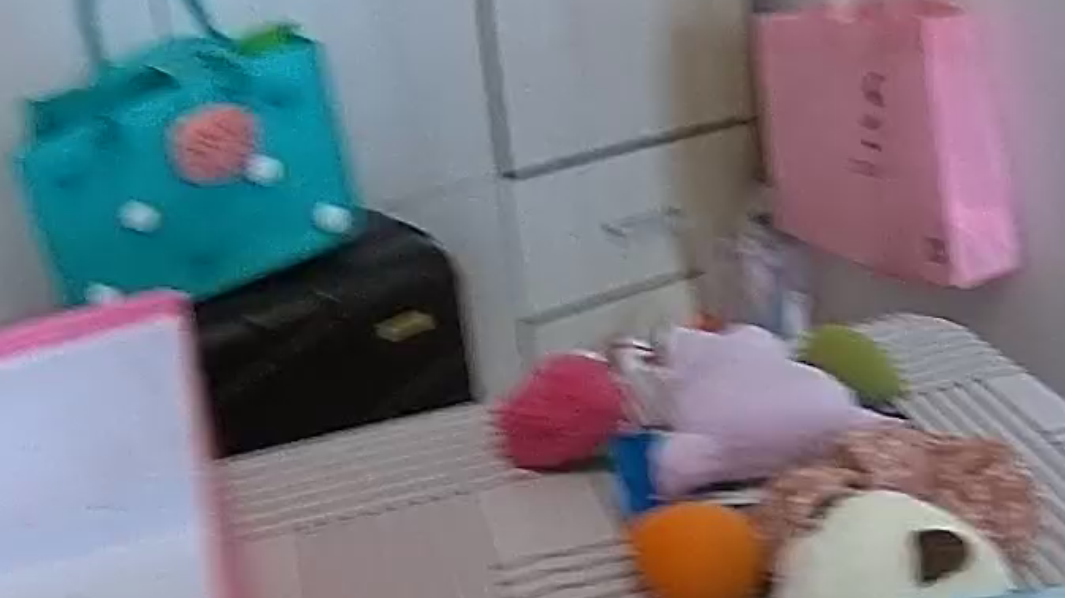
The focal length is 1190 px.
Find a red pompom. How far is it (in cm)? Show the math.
Position in the image: (560, 418)
Endpoints: (513, 463), (610, 367)
Apparent size = √((610 − 513)² + (463 − 367)²) = 136 px
Actual size ≈ 5.9 cm
Depth = focal length × actual size ÷ apparent size = 1190 × 5.9 ÷ 136 = 51.6 cm
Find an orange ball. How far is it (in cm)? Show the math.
Position in the image: (701, 560)
Endpoints: (640, 573), (763, 549)
Apparent size = √((763 − 640)² + (573 − 549)²) = 125 px
Actual size ≈ 4.4 cm
Depth = focal length × actual size ÷ apparent size = 1190 × 4.4 ÷ 125 = 41.9 cm
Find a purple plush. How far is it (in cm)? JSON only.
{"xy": [754, 412], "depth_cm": 46.4}
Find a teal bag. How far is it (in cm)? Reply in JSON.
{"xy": [192, 168], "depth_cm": 94.2}
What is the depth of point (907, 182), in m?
1.10
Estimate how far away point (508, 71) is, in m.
1.27
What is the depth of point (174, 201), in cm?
96.2
